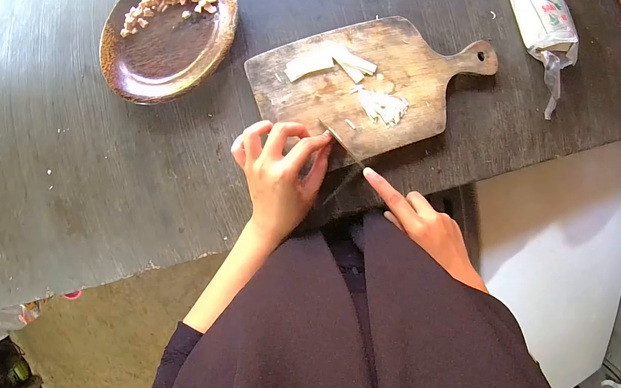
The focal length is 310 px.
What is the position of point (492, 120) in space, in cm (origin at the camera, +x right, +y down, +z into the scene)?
(24.8, -10.6, 37.1)

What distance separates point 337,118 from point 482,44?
0.228 meters

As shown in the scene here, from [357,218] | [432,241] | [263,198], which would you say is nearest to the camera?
[432,241]

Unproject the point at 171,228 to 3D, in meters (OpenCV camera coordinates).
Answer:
(-0.189, 0.044, 0.391)

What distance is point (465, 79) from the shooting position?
35.8 centimetres

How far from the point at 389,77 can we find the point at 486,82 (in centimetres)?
14.7

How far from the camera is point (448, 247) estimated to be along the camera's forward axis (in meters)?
0.303

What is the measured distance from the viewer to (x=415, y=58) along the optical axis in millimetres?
341

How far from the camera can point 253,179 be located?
0.333m

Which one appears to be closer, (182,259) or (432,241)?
(432,241)

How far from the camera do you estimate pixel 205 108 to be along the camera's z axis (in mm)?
363

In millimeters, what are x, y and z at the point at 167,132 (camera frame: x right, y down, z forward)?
(-184, -81, 368)

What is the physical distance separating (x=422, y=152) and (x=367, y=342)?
0.886 ft

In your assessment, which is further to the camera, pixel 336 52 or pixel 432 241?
pixel 336 52

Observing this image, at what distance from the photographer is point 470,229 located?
1.736 ft

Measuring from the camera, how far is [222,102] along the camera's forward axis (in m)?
0.363

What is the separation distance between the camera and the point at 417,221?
1.016 ft

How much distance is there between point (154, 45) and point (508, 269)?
69.0cm

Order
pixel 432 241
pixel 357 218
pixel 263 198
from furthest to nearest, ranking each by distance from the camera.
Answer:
pixel 357 218, pixel 263 198, pixel 432 241

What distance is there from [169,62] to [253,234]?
0.243 metres

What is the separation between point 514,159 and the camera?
1.238 ft

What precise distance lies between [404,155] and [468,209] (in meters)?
0.240
